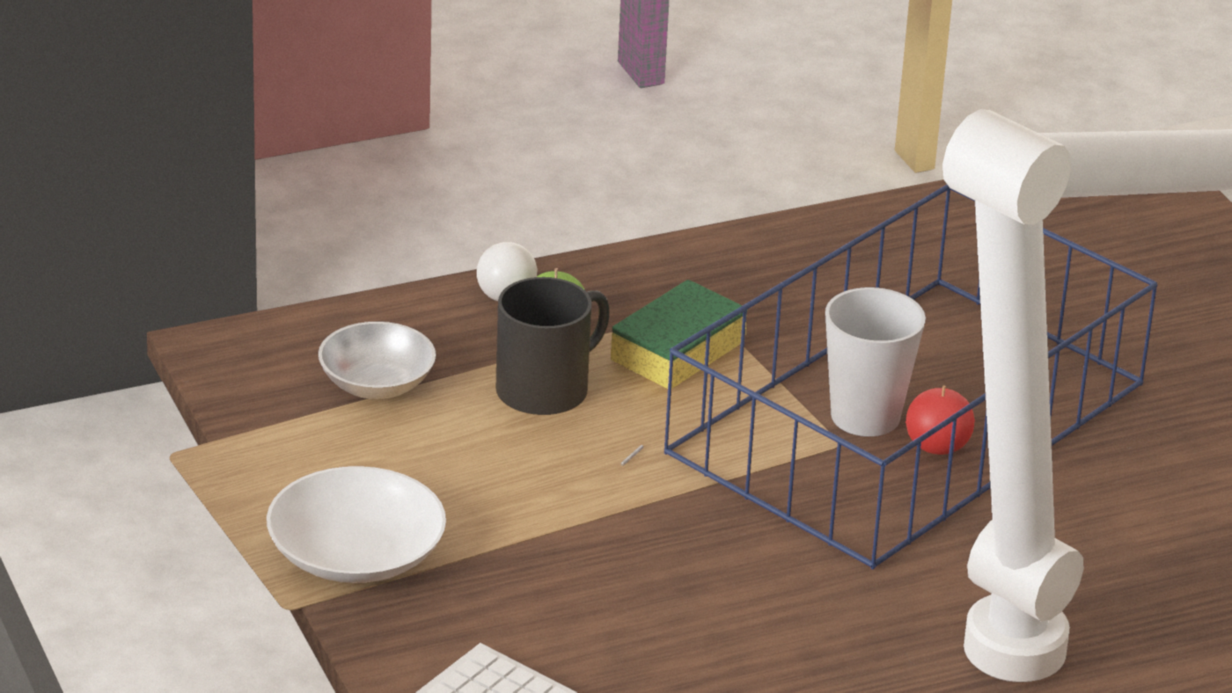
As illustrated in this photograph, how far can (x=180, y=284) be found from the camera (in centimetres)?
482.9

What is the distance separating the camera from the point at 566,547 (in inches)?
126.07

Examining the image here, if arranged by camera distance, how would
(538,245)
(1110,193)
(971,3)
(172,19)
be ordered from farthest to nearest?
1. (971,3)
2. (538,245)
3. (172,19)
4. (1110,193)

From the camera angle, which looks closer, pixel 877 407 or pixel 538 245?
pixel 877 407

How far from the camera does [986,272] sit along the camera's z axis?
2.814m

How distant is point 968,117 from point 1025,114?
284.5cm

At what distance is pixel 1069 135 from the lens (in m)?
2.812

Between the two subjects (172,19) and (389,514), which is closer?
(389,514)

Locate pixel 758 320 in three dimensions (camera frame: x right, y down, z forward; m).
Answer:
(0.134, -0.024, 3.507)

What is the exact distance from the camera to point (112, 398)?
15.975 feet

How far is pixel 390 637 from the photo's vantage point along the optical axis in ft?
10.138

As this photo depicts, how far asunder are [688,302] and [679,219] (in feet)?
6.039

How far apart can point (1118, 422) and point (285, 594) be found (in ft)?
2.595

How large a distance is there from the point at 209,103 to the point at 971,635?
6.194ft

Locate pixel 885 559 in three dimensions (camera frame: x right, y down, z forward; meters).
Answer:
(0.231, 0.183, 3.200)

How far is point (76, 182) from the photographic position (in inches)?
184.35

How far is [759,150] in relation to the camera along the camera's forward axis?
545.9cm

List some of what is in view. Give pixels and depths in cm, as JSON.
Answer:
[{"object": "cup", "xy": [871, 357], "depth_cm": 329.5}, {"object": "sponge", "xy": [671, 327], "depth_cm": 342.1}]
